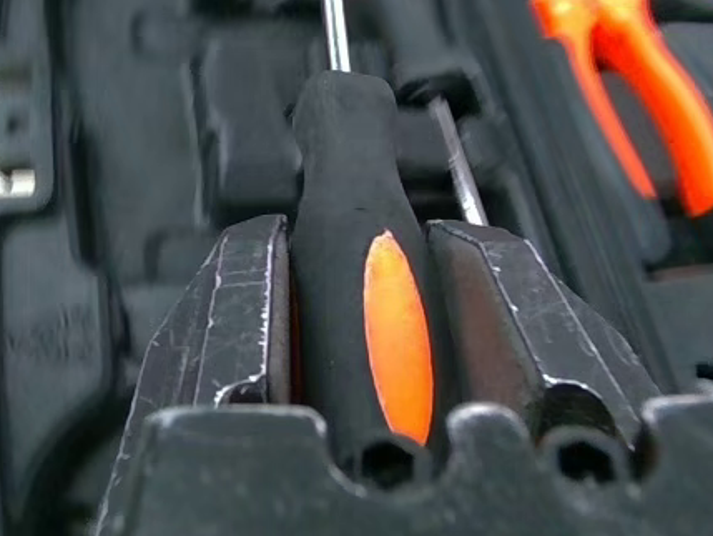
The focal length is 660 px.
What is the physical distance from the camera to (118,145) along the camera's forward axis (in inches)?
6.58

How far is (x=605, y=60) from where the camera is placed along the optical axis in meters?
0.22

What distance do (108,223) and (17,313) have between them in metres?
0.04

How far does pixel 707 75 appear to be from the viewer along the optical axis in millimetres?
216

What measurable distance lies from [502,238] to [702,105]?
0.504 feet

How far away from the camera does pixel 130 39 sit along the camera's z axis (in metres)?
0.18

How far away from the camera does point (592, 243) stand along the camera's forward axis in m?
0.17

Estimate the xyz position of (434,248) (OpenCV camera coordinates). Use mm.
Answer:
(11, -3, 98)

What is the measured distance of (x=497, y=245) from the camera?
0.277ft

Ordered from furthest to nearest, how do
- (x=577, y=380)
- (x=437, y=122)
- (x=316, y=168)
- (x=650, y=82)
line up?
(x=650, y=82) > (x=437, y=122) > (x=316, y=168) > (x=577, y=380)

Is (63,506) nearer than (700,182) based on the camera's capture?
Yes

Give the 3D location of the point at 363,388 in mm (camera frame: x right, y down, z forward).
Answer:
(1, 14, 77)

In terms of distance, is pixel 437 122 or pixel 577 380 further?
pixel 437 122

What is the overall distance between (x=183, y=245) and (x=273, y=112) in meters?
0.04

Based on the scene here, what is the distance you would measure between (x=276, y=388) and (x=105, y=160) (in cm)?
12.3

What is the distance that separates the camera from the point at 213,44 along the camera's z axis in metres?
0.17

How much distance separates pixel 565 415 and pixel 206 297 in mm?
38

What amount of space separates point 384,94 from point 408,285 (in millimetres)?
56

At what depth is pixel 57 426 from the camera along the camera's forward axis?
0.406 ft

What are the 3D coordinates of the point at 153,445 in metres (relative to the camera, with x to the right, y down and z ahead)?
(-0.015, 0.013, 0.049)

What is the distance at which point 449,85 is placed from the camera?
186 millimetres

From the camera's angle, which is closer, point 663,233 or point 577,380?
point 577,380

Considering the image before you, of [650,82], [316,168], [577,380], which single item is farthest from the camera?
[650,82]
